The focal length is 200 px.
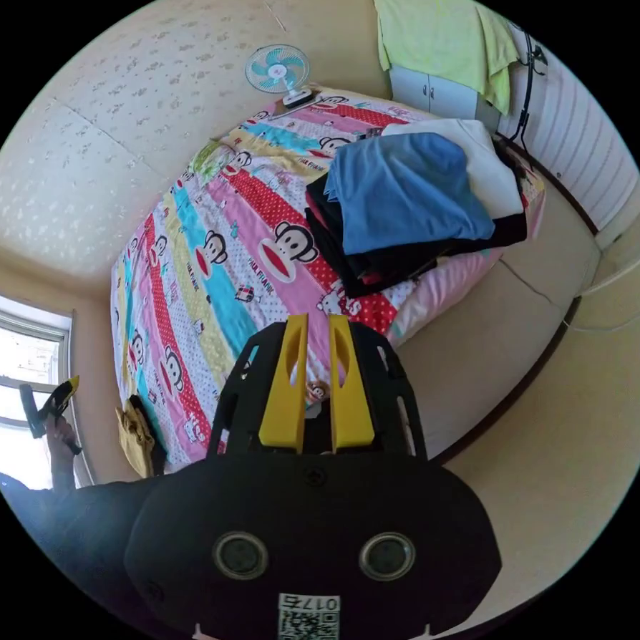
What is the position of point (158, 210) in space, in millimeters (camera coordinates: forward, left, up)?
(816, 933, 632)

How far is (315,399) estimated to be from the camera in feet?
1.361

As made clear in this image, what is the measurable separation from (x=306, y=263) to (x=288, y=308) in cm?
11.2

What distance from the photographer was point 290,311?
1.426 feet

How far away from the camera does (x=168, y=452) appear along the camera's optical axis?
0.500 metres

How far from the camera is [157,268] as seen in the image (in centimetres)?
68.1

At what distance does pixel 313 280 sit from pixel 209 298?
329 mm

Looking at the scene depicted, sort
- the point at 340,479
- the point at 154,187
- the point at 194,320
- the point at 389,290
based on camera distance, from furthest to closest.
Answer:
the point at 154,187 → the point at 194,320 → the point at 389,290 → the point at 340,479

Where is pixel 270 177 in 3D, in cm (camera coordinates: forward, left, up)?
(54.2, 16.1, 46.8)

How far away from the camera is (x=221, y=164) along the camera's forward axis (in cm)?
66.4

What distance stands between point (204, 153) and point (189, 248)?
630mm

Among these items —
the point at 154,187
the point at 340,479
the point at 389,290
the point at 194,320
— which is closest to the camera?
the point at 340,479

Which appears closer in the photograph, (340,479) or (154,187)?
(340,479)

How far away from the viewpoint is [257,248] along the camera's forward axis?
502 millimetres

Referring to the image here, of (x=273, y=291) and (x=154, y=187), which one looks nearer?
(x=273, y=291)

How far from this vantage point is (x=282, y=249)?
47.2 cm

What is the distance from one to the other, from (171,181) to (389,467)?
57.41 inches

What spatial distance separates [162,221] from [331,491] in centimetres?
123.2

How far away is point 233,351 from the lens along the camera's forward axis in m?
0.472

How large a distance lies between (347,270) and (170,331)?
626mm

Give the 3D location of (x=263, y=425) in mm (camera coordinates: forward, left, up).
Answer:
(61, 19, -36)

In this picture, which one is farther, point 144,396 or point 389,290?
point 144,396

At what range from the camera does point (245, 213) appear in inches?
21.41
